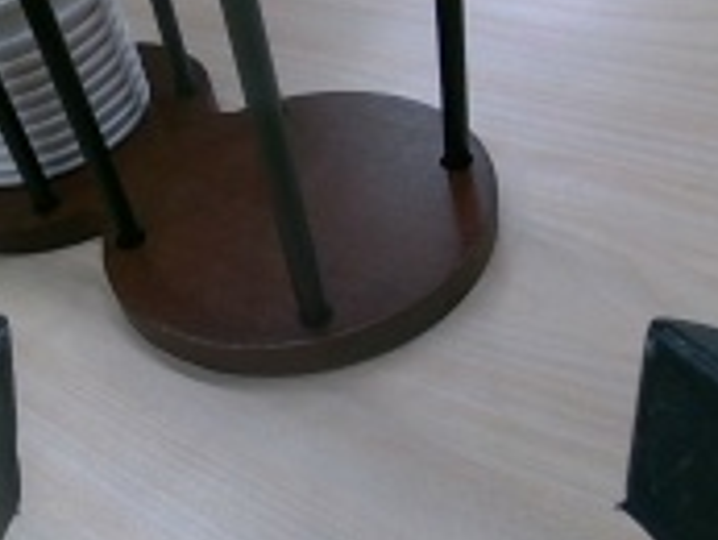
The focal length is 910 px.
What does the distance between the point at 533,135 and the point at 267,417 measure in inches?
4.72

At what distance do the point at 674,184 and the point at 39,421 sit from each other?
0.172 metres

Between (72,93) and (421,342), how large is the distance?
10.3cm

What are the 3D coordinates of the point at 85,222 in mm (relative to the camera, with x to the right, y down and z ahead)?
(-81, -14, 260)

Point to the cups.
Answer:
(18, 47)

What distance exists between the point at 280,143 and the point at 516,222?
0.090 m

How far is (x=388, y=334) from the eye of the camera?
0.696 ft

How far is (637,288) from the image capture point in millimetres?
220

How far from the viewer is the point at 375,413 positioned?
0.663ft

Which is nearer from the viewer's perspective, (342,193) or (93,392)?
(93,392)

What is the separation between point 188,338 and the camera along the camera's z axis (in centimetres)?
21.4

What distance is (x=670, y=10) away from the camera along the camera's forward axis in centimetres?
30.8

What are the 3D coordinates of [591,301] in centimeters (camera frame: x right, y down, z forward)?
(5.3, 0.8, 21.9)

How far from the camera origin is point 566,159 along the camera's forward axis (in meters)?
0.259

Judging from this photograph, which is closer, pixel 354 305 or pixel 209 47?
pixel 354 305

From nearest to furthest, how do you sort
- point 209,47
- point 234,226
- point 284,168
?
point 284,168 < point 234,226 < point 209,47

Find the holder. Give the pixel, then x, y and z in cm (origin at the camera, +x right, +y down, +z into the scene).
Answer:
[342, 213], at (-0.5, -1.4, 23.9)

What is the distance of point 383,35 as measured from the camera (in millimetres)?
328

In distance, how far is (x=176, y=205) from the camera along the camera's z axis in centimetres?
25.3
